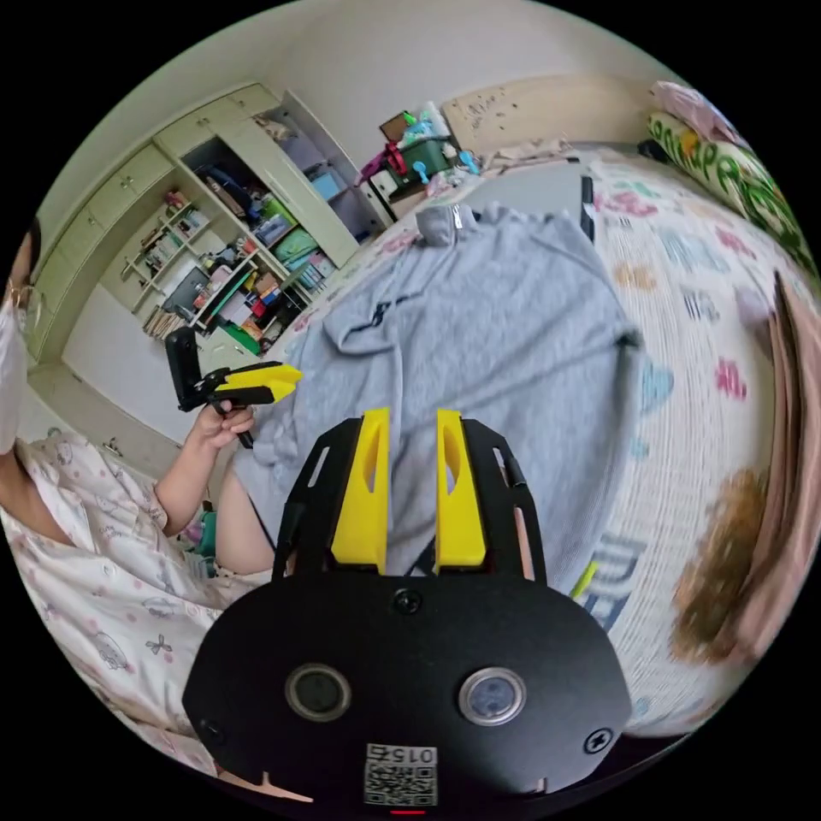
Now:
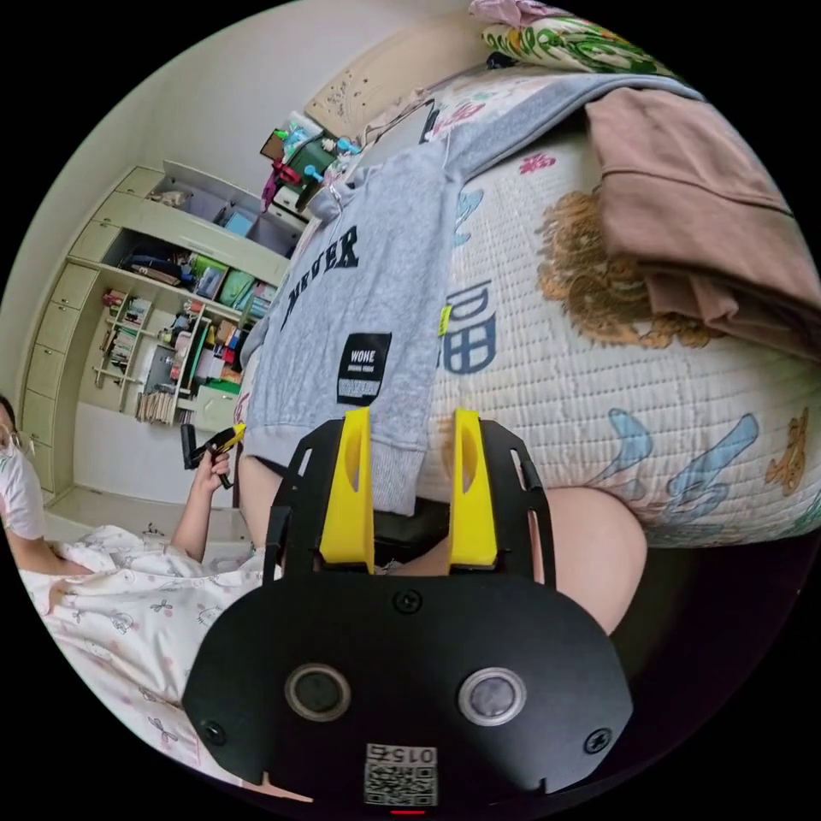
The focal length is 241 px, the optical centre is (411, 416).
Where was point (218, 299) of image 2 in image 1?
[273, 250]
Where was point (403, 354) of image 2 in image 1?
hidden
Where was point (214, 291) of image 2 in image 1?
[273, 240]
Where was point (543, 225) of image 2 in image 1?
[712, 506]
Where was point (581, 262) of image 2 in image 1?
[709, 581]
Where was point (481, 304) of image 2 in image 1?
[621, 577]
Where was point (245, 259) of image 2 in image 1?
[316, 223]
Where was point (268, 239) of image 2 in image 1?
[347, 214]
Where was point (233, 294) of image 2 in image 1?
[289, 251]
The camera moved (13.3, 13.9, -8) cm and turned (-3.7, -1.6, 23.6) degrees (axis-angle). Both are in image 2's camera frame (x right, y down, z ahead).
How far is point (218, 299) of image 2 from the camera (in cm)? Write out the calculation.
Same point in image 1: (273, 250)
Lens distortion: too large to triangulate
Depth ≈ 188.7 cm
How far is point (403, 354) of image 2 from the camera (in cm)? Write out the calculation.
Same point in image 1: hidden, so can't triangulate
Depth ≈ 23.4 cm
